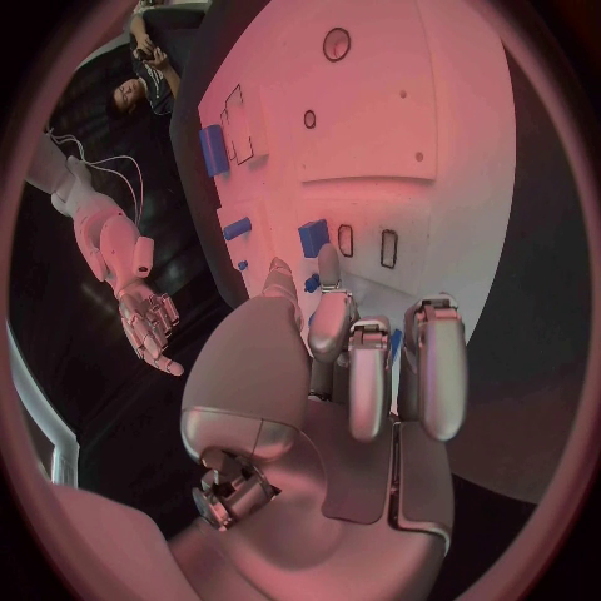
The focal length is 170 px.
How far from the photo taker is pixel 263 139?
0.145 m

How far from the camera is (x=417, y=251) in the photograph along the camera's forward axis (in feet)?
0.325

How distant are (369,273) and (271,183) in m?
0.135

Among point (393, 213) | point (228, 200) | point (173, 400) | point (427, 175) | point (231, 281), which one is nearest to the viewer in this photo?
point (427, 175)

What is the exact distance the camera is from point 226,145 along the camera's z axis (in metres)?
0.190

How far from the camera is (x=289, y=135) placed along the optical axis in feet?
0.423

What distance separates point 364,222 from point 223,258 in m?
0.377

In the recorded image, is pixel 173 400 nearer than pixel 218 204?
No

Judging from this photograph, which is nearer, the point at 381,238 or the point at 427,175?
the point at 427,175

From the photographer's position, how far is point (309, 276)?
0.660 ft

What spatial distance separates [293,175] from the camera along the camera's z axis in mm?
149

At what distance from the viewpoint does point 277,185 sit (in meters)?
0.170

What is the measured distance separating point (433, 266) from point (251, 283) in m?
0.308

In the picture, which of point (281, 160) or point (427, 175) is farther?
point (281, 160)

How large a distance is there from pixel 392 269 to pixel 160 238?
4.169 ft

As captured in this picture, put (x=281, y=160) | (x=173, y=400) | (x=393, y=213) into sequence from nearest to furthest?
(x=393, y=213)
(x=281, y=160)
(x=173, y=400)

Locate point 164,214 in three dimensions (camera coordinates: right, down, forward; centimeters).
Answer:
(-87.6, -44.0, 80.7)

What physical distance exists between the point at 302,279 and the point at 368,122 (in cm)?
15.7

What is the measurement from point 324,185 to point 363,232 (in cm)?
4.8

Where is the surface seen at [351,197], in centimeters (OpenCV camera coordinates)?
(3.7, -6.5, 12.0)

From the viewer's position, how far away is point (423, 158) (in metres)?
0.071

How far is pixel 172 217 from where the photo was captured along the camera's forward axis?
84.8 centimetres

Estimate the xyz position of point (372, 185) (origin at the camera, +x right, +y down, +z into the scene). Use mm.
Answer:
(50, -67, 106)
